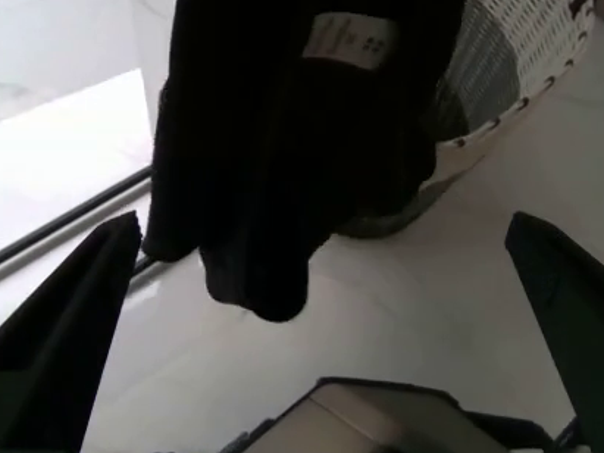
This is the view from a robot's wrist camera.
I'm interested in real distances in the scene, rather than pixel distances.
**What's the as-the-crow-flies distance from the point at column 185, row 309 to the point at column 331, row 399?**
About 29.3 cm

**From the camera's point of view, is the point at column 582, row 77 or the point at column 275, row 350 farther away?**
The point at column 582, row 77

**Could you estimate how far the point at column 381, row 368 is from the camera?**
About 74.1 cm

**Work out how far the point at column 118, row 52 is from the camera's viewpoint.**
About 83.8 cm

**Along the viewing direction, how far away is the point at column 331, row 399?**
About 50.7 cm

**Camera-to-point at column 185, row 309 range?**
About 70.6 cm

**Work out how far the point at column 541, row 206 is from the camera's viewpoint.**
About 93.7 cm

